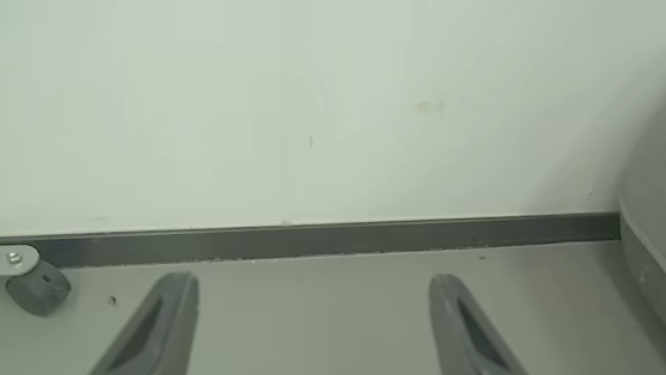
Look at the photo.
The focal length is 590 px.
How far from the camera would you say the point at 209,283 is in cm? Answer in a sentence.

It's roughly 67.2 cm from the lens.

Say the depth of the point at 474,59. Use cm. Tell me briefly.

Close to 60.9 cm.

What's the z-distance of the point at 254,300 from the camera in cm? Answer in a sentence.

Its depth is about 65.7 cm.

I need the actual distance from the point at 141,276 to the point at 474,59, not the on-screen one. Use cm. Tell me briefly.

43.8 cm

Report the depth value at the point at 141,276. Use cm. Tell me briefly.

66.6 cm from the camera.

